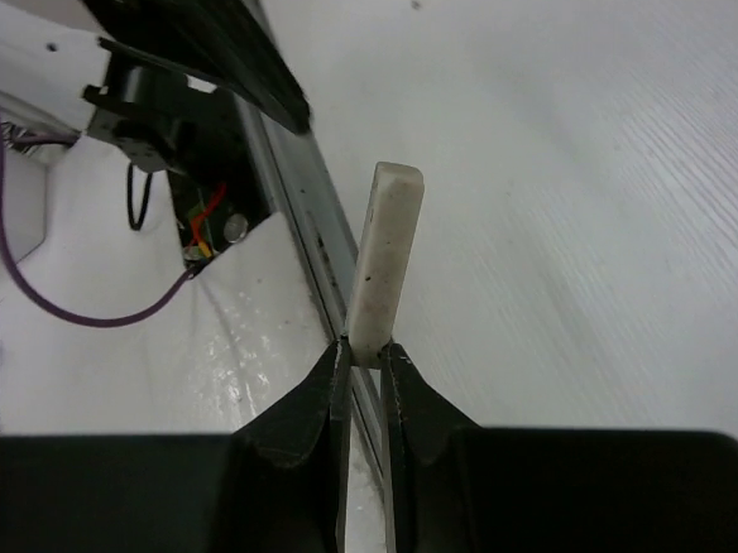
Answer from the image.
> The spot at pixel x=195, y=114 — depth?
Seen from the camera, the spot at pixel x=195, y=114 lies at a depth of 0.435m.
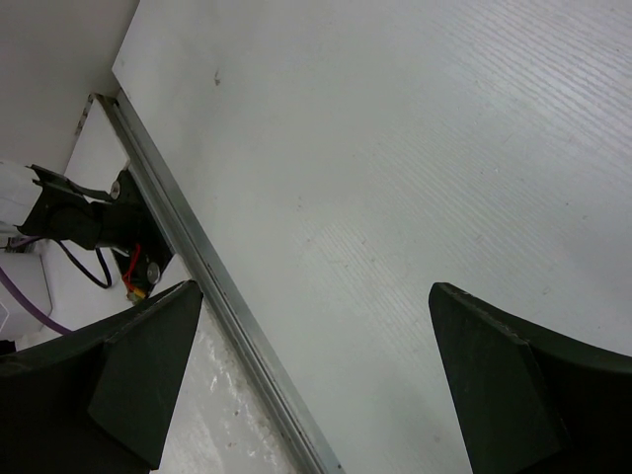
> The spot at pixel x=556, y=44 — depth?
Seen from the camera, the spot at pixel x=556, y=44 lies at a depth of 0.250m.
